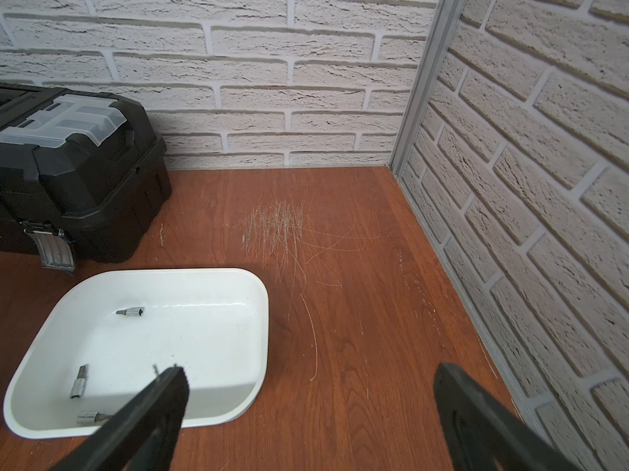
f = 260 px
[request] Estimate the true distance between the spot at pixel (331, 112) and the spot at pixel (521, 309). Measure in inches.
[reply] Around 19.0 in
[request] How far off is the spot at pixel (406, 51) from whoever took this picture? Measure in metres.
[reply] Around 0.522 m
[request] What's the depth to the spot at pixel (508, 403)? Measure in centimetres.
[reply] Around 34.5 cm
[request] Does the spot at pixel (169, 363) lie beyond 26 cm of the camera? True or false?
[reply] True
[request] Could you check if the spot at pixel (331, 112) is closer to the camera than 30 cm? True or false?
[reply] False
